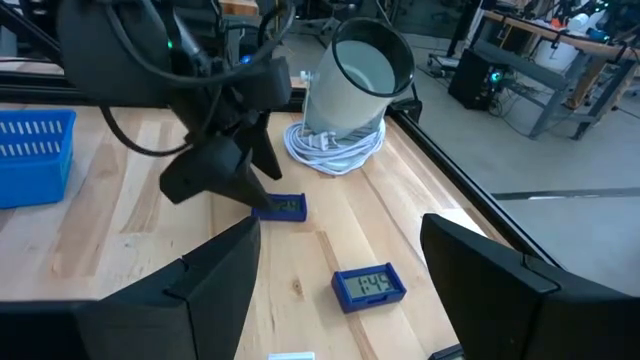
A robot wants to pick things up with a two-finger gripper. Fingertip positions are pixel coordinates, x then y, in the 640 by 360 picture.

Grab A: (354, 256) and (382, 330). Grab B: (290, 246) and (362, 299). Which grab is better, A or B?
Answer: A

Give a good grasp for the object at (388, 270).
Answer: [[355, 266], [379, 316]]

